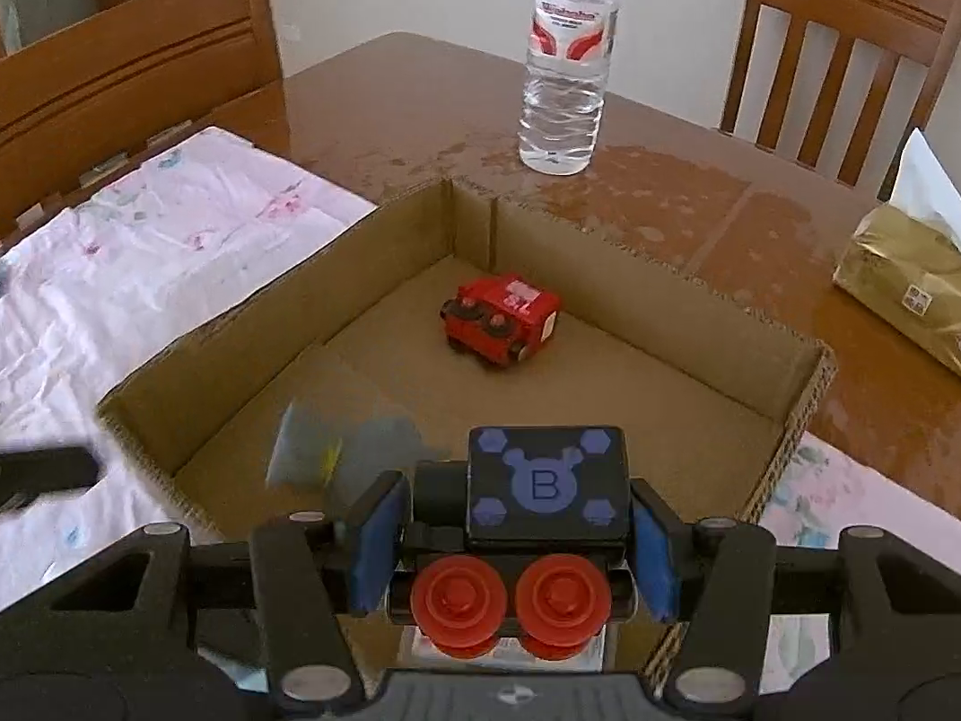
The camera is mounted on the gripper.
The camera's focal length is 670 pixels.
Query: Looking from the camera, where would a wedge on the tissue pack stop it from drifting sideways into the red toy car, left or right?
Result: left
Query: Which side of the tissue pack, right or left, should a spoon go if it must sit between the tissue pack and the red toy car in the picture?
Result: left
